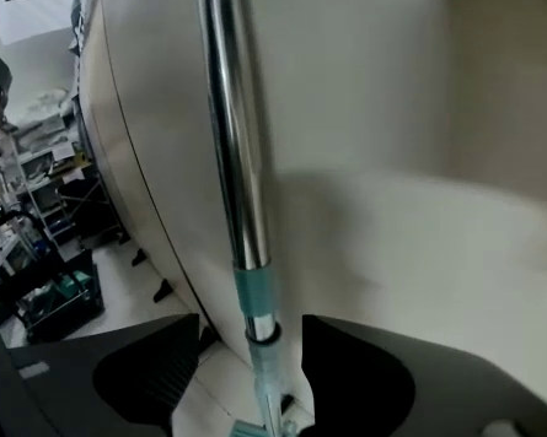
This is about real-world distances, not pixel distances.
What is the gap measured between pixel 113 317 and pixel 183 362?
1276mm

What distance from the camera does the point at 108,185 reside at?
117.8cm

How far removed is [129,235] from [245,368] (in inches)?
71.00

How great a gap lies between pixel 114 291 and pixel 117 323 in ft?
1.079

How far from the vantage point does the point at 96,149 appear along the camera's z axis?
3.275ft

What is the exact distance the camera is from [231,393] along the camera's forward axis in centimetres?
50.0

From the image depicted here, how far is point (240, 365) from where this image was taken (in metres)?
0.595

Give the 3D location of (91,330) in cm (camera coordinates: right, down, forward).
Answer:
(-105.1, 66.4, 67.1)

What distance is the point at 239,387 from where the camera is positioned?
52.0 centimetres

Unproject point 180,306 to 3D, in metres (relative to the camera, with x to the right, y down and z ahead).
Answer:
(-0.510, 0.490, 0.882)

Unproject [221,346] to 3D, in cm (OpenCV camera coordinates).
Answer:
(-20.7, 54.6, 66.5)

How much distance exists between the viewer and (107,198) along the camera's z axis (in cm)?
142.1

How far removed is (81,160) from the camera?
1.756 meters

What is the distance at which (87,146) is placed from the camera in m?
1.156

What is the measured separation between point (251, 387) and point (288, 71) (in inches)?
32.18

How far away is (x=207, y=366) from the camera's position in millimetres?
588
